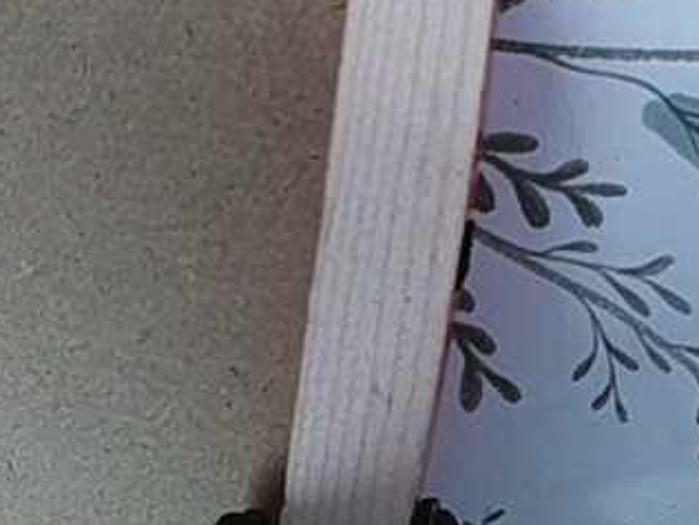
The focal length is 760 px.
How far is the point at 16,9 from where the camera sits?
0.101 m

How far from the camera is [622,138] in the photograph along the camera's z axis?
9.3 cm

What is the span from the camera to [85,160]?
103 millimetres

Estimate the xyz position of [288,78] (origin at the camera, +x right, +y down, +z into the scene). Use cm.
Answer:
(-0.8, -2.4, 9.7)

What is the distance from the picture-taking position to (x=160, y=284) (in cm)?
10.4

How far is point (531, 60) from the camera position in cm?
9.4

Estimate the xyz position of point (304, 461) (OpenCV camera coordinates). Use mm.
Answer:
(-6, 26, 96)

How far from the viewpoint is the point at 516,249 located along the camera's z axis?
0.322ft

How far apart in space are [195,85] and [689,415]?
82 mm

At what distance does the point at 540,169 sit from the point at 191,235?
0.048 metres

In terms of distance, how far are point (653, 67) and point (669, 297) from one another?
0.030 m

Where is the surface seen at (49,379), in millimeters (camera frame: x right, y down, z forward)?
(-46, 19, 109)

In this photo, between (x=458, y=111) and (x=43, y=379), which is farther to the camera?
(x=43, y=379)

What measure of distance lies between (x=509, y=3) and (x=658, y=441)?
6.3 cm

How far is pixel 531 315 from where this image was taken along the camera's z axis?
9.9cm

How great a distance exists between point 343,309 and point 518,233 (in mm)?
25

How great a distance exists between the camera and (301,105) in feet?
0.319

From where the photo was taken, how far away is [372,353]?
0.093m
